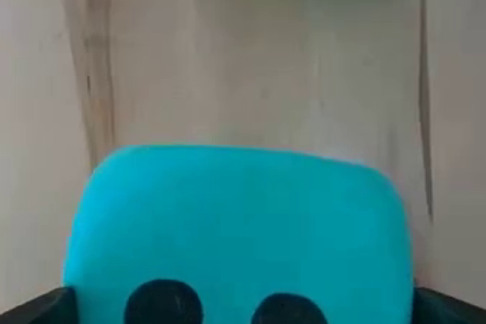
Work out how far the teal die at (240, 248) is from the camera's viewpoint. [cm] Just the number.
10.9
